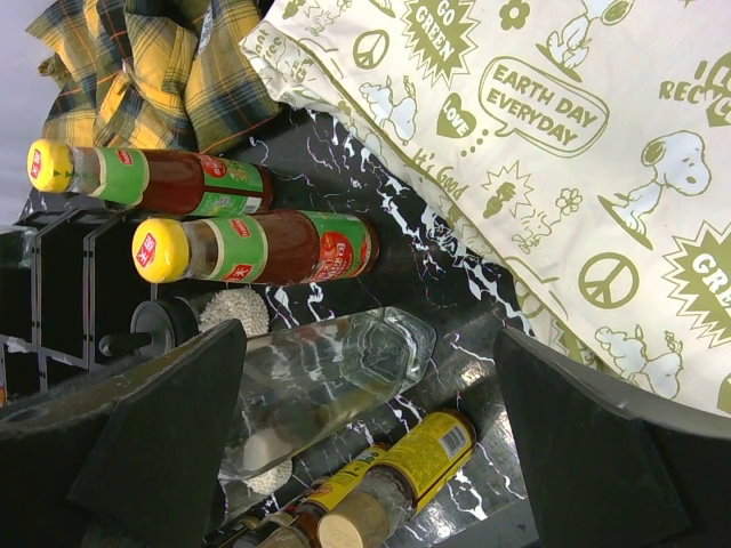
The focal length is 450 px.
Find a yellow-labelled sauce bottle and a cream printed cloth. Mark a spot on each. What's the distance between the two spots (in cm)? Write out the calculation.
Yellow-labelled sauce bottle: at (407, 478), depth ≈ 25.9 cm
Cream printed cloth: at (562, 126), depth ≈ 25.2 cm
Offset in the image plane ≈ 22.1 cm
Depth offset = 25.9 - 25.2 = 0.7 cm
Distance = √(offset in the image plane² + depth offset²) = √(22.1² + 0.7²) = 22.1 cm
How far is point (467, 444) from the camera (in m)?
0.32
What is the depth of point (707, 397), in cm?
24.9
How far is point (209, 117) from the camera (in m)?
0.42
